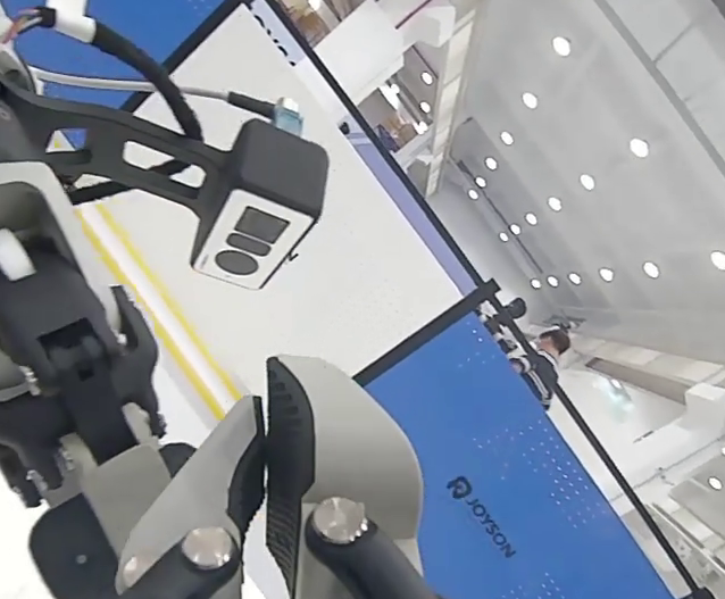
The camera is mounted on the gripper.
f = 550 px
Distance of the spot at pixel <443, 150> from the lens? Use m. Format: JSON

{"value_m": 5.59}

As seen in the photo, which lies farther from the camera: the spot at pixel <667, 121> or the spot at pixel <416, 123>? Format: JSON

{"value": "spot at pixel <416, 123>"}

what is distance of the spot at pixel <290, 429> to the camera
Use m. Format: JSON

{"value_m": 0.10}

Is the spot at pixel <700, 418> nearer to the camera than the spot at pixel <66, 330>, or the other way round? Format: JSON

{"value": "spot at pixel <66, 330>"}

